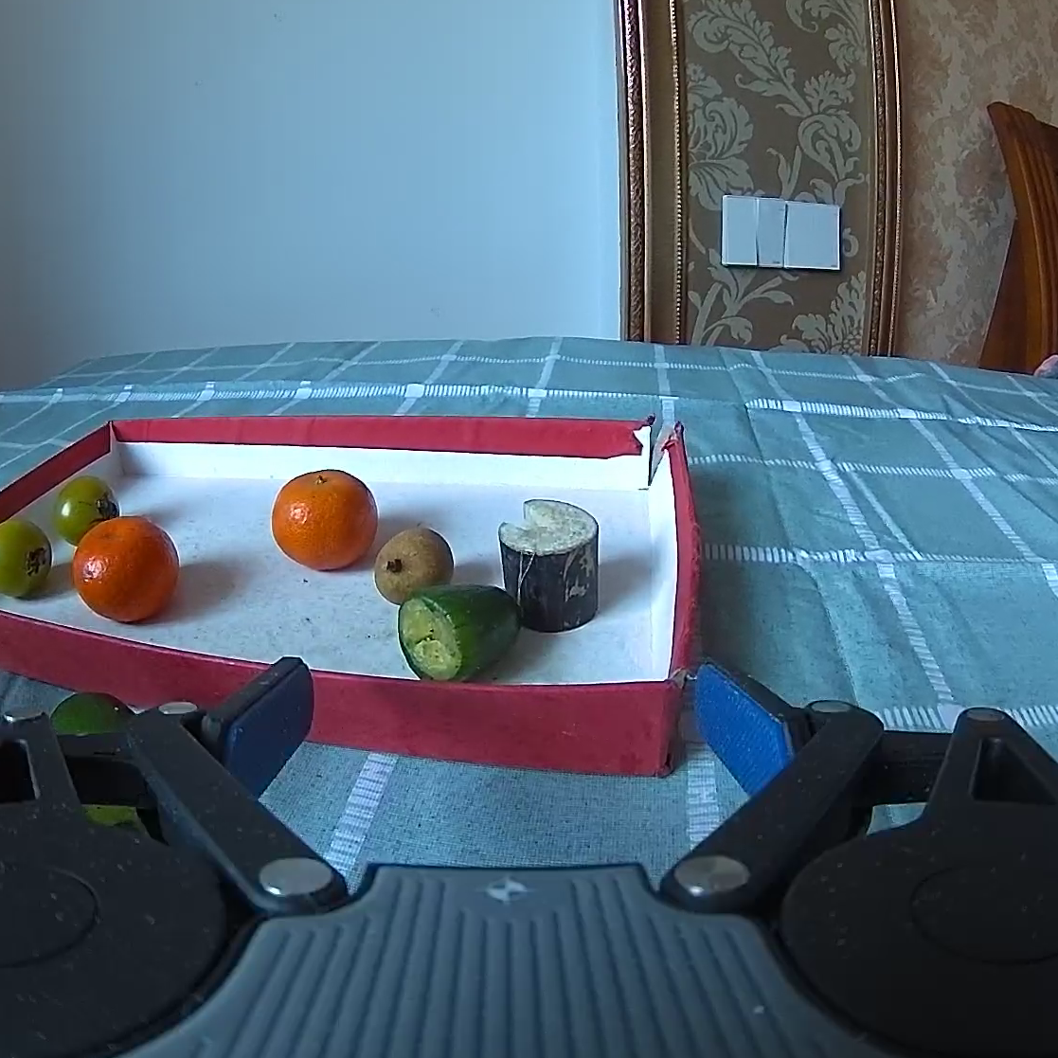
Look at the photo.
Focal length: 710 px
1. nearer the camera? the small brown fruit or the red tray
[A] the red tray
[B] the small brown fruit
A
2. The dark sugarcane stub — how wide is it in reality?
[A] 15 millimetres
[B] 34 millimetres
B
3. Estimate the physical length of the dark sugarcane stub from the picture.
[A] 48 millimetres
[B] 27 millimetres
A
4. Find the distance between the teal checked tablecloth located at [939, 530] and the small brown fruit located at [413, 564].
[A] 100 millimetres
[B] 64 millimetres
[C] 249 millimetres
[D] 158 millimetres
C
5. Which is nearer to us in this shot, the dark sugarcane stub or the teal checked tablecloth?
[A] the dark sugarcane stub
[B] the teal checked tablecloth
A
